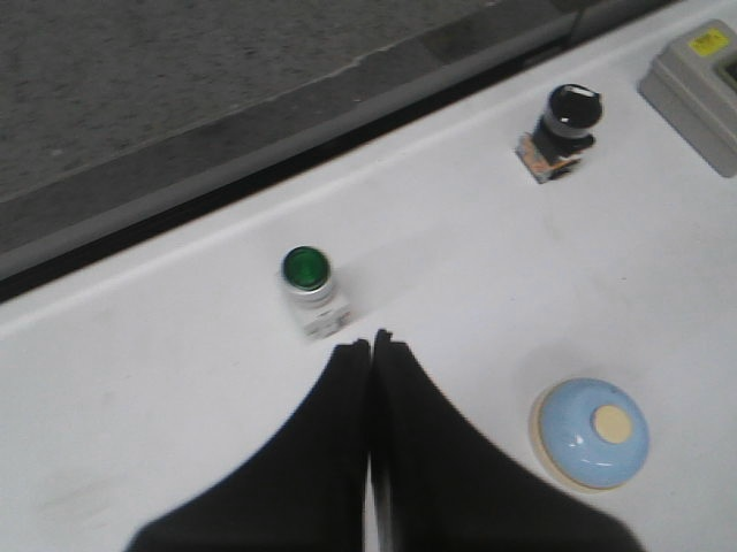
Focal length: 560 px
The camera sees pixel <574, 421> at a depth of 30.7 cm.
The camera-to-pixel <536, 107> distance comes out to 43.5 cm.
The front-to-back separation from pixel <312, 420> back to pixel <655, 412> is 25.7 cm.
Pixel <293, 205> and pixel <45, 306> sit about 16.5 cm from each other.
